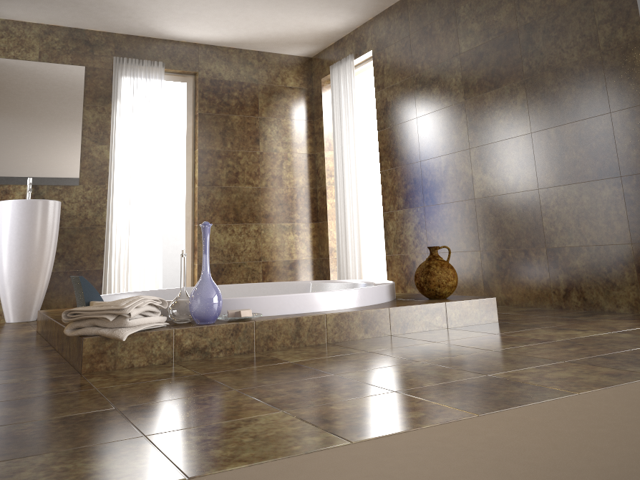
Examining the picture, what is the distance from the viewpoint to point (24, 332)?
161 inches

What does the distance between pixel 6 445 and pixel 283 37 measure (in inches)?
197

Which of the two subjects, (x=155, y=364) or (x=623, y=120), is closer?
(x=155, y=364)

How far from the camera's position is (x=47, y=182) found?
529 centimetres

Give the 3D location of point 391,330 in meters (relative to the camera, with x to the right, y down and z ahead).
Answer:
(0.33, 0.40, 3.01)

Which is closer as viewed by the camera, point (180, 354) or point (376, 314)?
point (180, 354)

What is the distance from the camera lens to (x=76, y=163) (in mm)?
5397

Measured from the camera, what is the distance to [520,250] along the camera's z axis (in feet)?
13.3

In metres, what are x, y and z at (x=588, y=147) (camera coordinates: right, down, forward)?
(1.55, -0.52, 3.51)

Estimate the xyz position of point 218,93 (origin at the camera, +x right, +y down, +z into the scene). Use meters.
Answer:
(-1.01, -1.44, 6.02)

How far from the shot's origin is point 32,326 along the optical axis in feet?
14.8

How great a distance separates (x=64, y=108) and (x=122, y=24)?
2.96ft

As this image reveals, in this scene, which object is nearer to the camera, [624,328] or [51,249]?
[624,328]

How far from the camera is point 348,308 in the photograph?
10.1ft

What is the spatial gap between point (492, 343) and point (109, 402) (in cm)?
146

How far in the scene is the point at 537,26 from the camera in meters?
3.75

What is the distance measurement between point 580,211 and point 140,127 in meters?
3.87

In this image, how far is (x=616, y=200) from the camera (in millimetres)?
3384

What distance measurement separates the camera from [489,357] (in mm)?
2270

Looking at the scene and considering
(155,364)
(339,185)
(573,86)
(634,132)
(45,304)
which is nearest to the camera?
(155,364)

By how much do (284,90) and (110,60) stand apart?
5.80ft

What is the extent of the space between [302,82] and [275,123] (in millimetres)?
571

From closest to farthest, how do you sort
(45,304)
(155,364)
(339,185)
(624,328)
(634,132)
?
(155,364), (624,328), (634,132), (45,304), (339,185)
